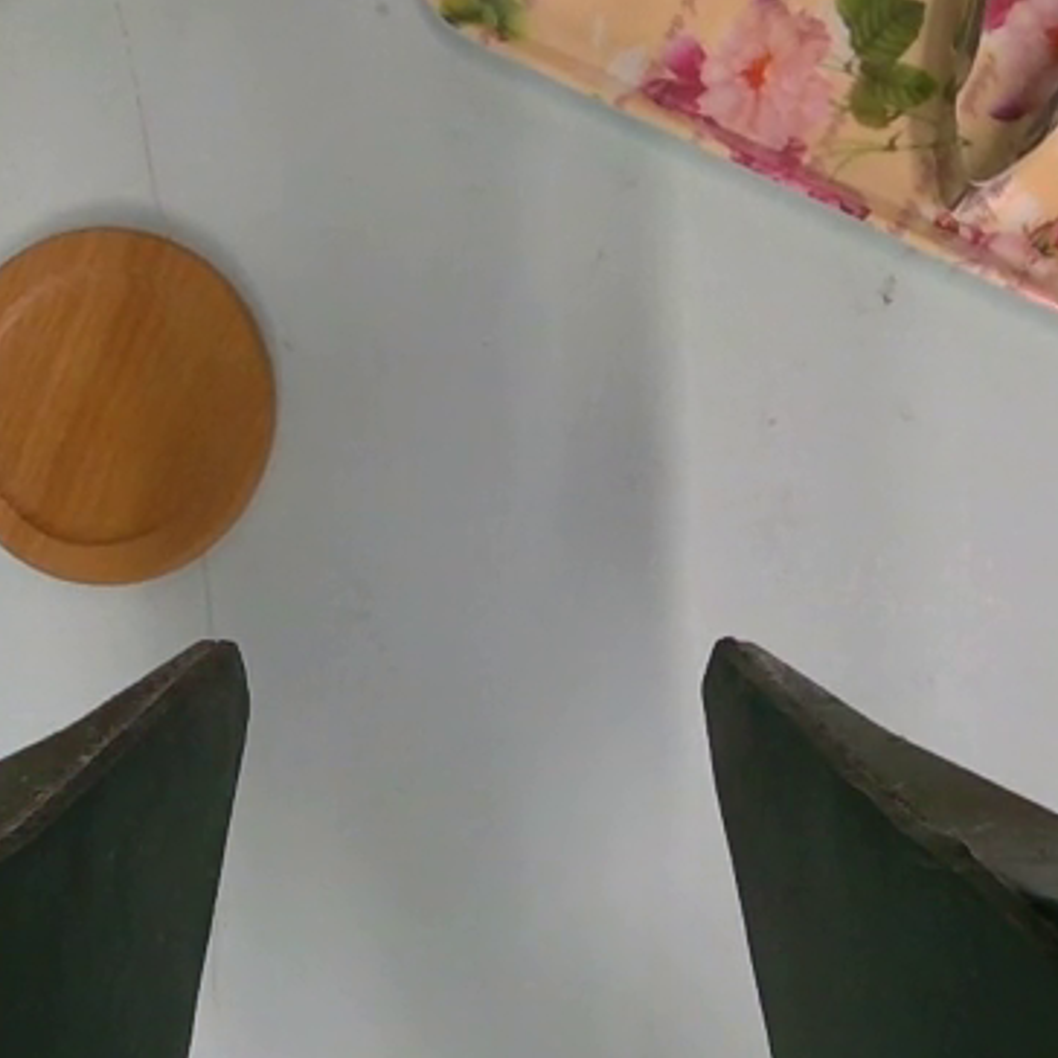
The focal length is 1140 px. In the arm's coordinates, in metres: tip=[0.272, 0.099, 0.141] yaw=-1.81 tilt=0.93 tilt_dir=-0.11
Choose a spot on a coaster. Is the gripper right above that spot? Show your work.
Coaster: pixel (108, 376)
Spot straight below the gripper: (571, 629)
Offset right in the image: about -0.114 m
Offset up in the image: about 0.063 m
Image right, in the arm's axes = (cos(yaw), sin(yaw)) = (cos(-1.81), sin(-1.81)) = (-0.237, -0.972)
Image up, in the arm's axes = (-sin(yaw), cos(yaw)) = (0.972, -0.237)
Move = offset right * image right + offset up * image up = -0.114 * (-0.237, -0.972) + 0.063 * (0.972, -0.237) = (0.088, 0.096) m
Target = tip + move = (0.272, 0.099) + (0.088, 0.096) = (0.360, 0.195) m
Distance to move = sqrt(0.088^2 + 0.096^2) = 0.130 m
Lined up (within 0.02 m)? 0.130 >= 0.02, so no
